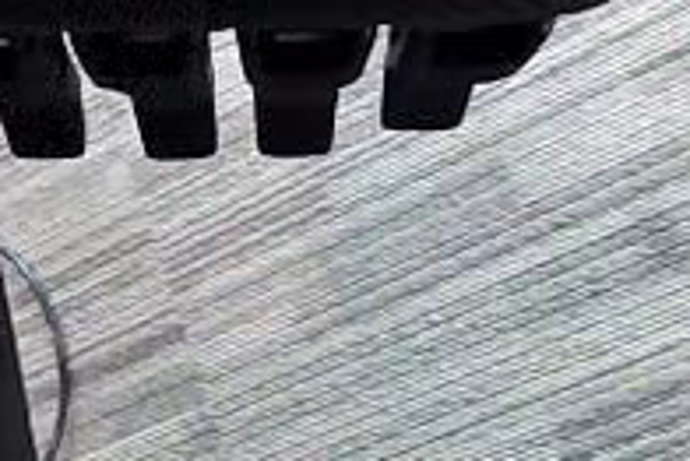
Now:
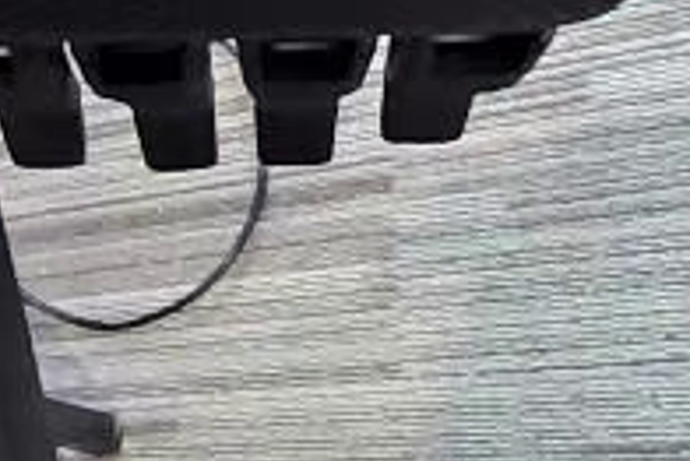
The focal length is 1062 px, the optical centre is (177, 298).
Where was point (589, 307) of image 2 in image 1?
[391, 395]
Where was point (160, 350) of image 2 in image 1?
out of view
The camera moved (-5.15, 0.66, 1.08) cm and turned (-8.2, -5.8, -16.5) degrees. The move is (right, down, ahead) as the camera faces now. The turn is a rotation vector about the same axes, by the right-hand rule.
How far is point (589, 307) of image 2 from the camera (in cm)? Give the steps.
Same point in image 1: (391, 395)
Lens distortion: small
Corrected for the turn = (391, 395) rotated by (8.2, 5.8, 16.5) degrees = (487, 319)
Parallax in x = 487 - 589 = -102 px
Pixels from centre = 487 - 177 = 310 px
Depth = (focal length · move right - pixels from centre · move ahead) / parallax = (1062 · (-5.15) - 310 · 1.08) / (-102) = (-5469.3 - 334.8) / (-102) = -5804.1 / (-102) = 56.9 cm
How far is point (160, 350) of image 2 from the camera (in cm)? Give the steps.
Same point in image 1: out of view, so can't triangulate
Estimated depth ≈ 68.7 cm
